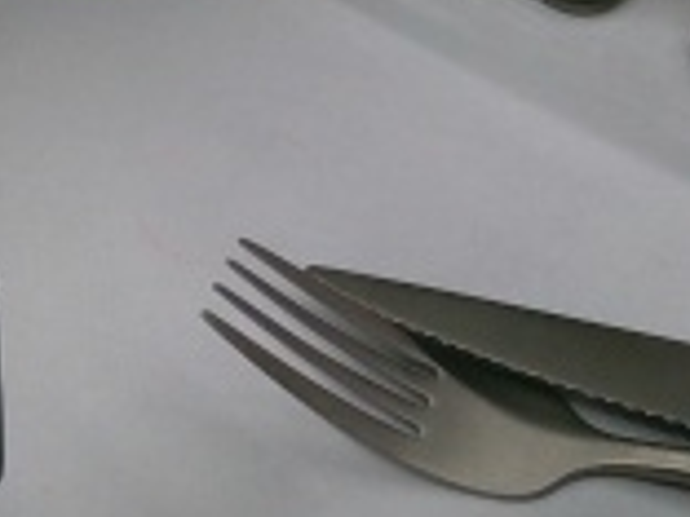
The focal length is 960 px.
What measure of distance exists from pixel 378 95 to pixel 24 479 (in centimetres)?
11.2

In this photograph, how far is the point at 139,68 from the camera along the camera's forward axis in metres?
0.230

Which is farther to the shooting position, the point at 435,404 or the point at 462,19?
the point at 462,19

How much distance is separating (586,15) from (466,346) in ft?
0.346

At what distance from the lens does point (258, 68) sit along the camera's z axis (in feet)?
0.741

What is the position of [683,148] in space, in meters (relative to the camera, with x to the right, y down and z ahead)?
(0.068, -0.022, 0.199)

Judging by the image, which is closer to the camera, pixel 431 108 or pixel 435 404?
pixel 435 404

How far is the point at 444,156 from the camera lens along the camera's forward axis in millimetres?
202

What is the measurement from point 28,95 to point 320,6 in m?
0.075

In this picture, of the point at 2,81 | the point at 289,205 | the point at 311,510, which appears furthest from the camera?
the point at 2,81

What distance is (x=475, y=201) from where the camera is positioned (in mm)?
193

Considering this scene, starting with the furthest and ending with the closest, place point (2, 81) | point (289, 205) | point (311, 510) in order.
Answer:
point (2, 81)
point (289, 205)
point (311, 510)

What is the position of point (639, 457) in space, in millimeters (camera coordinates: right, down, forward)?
(44, 30, 150)

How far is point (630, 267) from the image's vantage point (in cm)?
17.9

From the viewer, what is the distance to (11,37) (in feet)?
0.796

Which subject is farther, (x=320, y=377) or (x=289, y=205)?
(x=289, y=205)

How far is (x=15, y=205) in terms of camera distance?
0.201 m

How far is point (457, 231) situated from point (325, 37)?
0.070m

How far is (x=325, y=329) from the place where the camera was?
0.565ft

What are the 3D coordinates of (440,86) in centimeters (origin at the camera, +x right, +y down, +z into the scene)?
(2.1, -3.8, 21.7)

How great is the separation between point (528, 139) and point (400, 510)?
0.288 ft

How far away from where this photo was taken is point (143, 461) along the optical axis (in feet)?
0.520

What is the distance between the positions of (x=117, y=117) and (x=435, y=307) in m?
0.095
